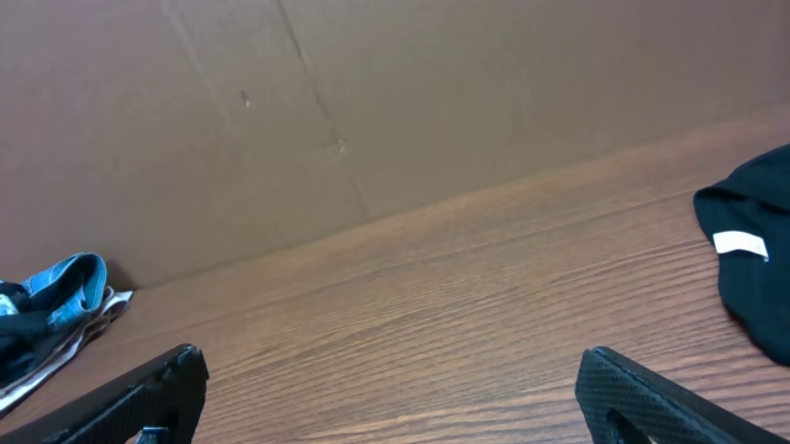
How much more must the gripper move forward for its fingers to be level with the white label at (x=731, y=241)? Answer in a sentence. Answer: Along the tool axis, the white label at (x=731, y=241) sits beyond the tool tip by 0.227 metres.
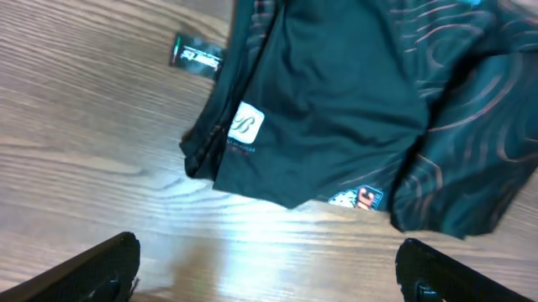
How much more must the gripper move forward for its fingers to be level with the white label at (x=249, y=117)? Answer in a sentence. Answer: Along the tool axis, the white label at (x=249, y=117) sits beyond the tool tip by 0.168 metres.
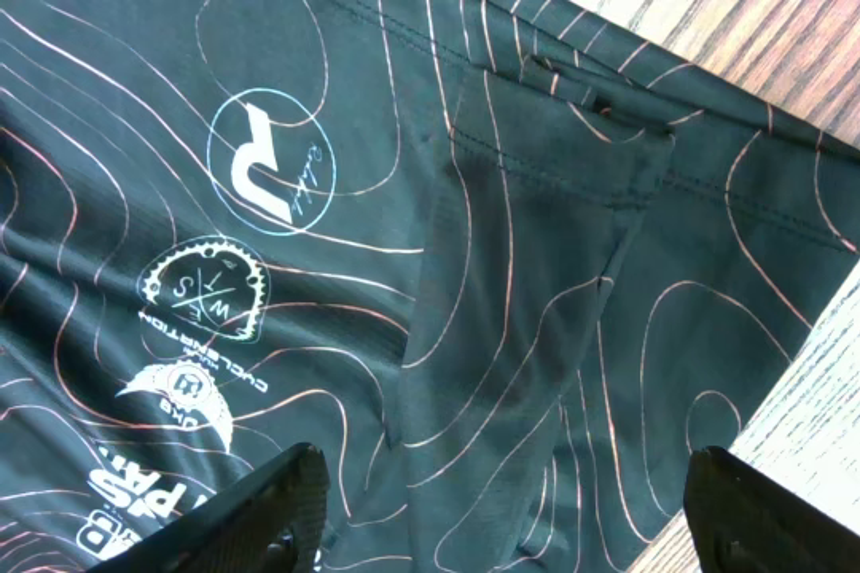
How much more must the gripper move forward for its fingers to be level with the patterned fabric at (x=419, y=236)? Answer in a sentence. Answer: Along the tool axis, the patterned fabric at (x=419, y=236) sits beyond the tool tip by 0.079 metres.
